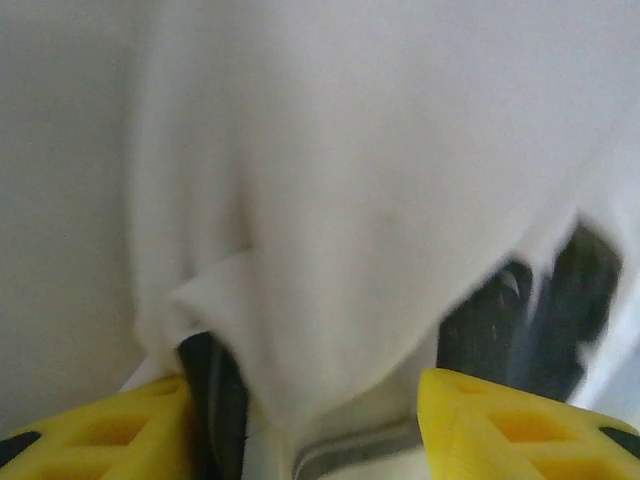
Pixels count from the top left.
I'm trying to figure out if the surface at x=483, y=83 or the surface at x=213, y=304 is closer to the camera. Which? the surface at x=213, y=304
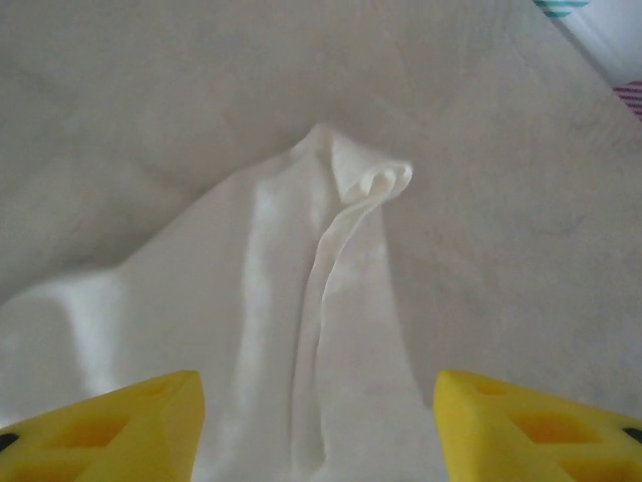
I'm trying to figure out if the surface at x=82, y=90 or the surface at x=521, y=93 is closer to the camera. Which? the surface at x=82, y=90
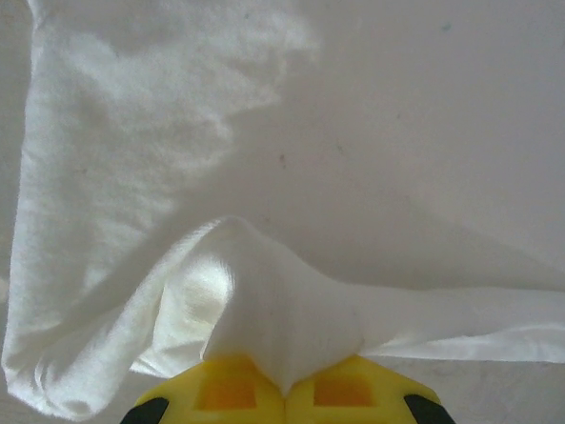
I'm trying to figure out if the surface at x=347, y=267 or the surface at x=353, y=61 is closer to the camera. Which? the surface at x=353, y=61
